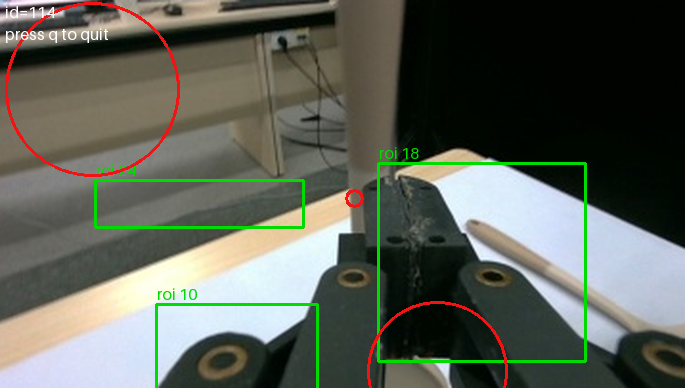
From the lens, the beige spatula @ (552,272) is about 0.4 m away.
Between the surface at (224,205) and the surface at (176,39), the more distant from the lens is the surface at (224,205).
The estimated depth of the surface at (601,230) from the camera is 0.5 m.
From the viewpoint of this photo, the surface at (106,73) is 1.2 m away.
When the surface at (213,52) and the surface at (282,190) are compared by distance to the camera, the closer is the surface at (213,52).
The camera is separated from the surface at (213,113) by 1.5 m.
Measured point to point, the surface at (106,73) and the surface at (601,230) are 1.3 m apart.
